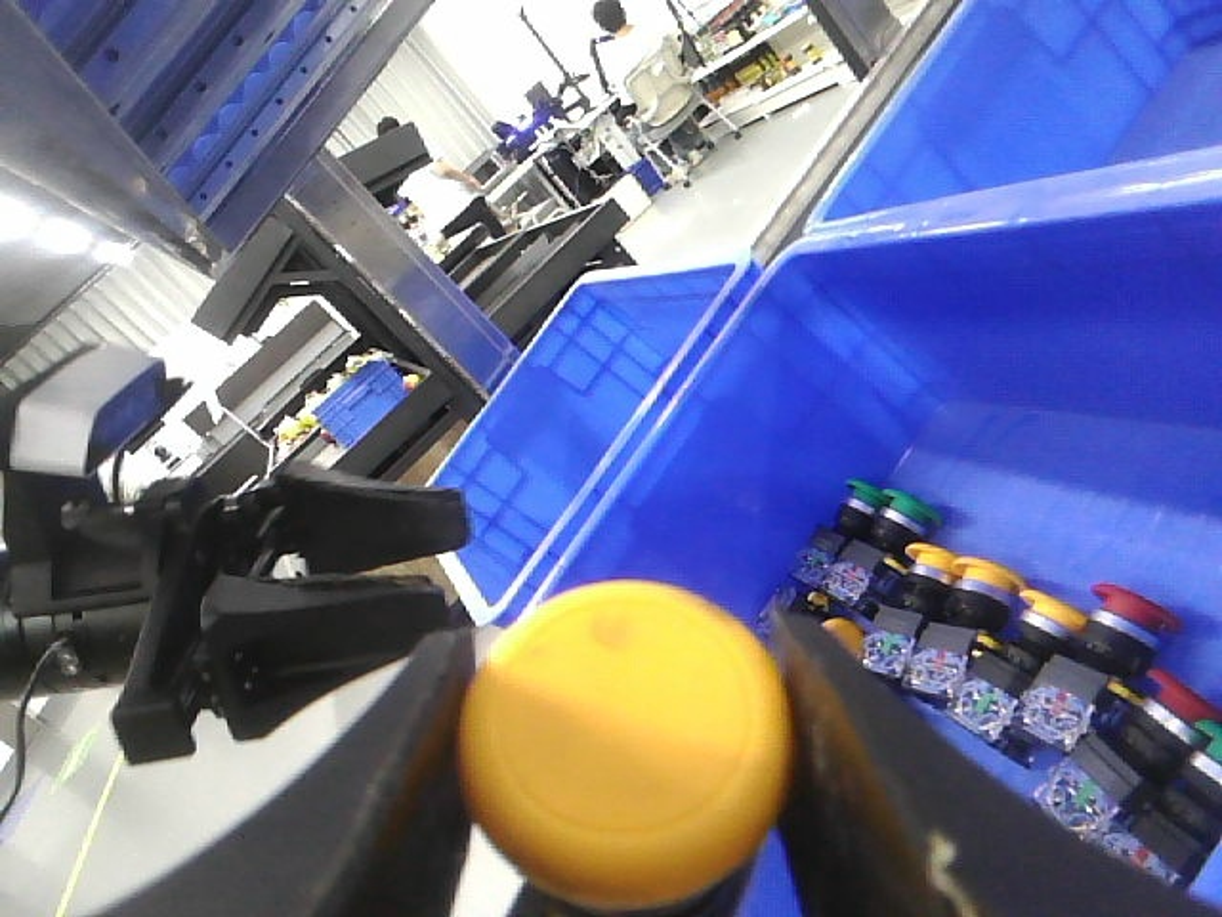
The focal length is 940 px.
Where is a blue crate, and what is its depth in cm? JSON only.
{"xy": [569, 415], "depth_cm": 103.8}
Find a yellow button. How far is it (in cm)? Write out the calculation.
Position in the image: (625, 744)
Opposite edges: (512, 628), (744, 860)
Size in pixels = √((744 − 512)² + (860 − 628)²) = 328 px
True size ≈ 3.6 cm
Depth = focal length × true size / size in pixels = 940 × 3.6 / 328 = 10.3 cm
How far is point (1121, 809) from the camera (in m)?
0.365
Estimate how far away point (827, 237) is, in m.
0.571
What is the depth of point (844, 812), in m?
0.086
